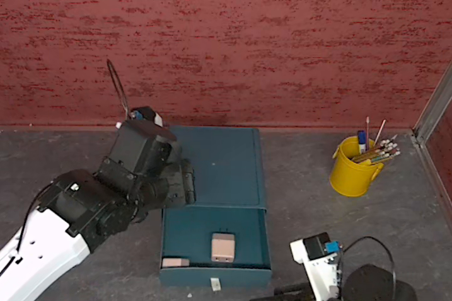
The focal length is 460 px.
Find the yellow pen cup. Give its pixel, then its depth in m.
(350, 177), 1.059 m
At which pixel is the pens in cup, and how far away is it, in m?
(377, 148), 0.972 m
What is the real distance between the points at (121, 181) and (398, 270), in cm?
72.0
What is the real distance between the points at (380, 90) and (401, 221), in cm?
34.6
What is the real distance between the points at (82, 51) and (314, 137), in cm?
64.2
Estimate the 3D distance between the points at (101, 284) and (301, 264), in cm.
48.1
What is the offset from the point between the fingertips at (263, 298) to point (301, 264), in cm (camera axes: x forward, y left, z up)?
-6.8, -3.9, 6.5
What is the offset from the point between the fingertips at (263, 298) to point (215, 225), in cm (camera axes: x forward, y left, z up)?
13.6, 6.5, 9.5
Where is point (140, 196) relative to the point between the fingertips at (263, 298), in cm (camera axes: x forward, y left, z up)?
-13.6, 17.3, 16.3
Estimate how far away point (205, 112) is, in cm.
123.5
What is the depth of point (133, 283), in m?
0.951
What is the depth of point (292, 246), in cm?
63.7
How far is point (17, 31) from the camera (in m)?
1.036
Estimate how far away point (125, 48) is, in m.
1.066
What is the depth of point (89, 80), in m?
1.149
